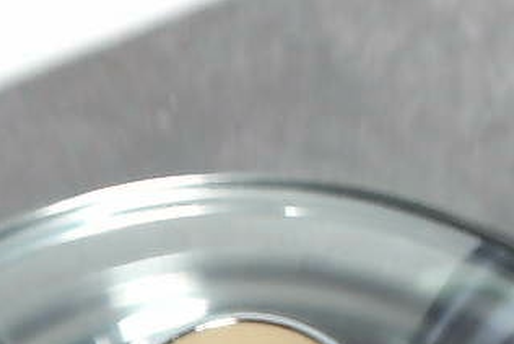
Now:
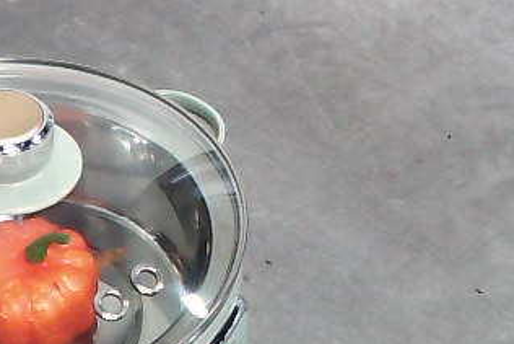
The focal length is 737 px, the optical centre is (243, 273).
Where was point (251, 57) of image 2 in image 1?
[488, 167]
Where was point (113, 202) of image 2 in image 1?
out of view
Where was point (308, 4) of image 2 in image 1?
out of view
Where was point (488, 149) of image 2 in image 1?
out of view
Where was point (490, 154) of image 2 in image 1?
out of view
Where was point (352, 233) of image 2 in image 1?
out of view
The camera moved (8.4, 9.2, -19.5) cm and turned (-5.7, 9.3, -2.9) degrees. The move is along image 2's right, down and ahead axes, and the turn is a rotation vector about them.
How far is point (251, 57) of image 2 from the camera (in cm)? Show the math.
Same point in image 1: (488, 167)
Lens distortion: small
With the camera's turn undone = (488, 167) rotated by (5.7, -9.3, 2.9) degrees = (371, 106)
Parallax in x = 371 - 251 = 120 px
Pixels from centre = 371 - 243 = 128 px
Depth = (focal length * move right - pixels from centre * move ahead) / parallax = (737 * 8.4 - 128 * (-19.5)) / 120 = (6190.8 - (-2496)) / 120 = 8686.8 / 120 = 72.4 cm
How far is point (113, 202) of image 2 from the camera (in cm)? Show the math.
Same point in image 1: out of view, so can't triangulate
Depth: about 48.5 cm
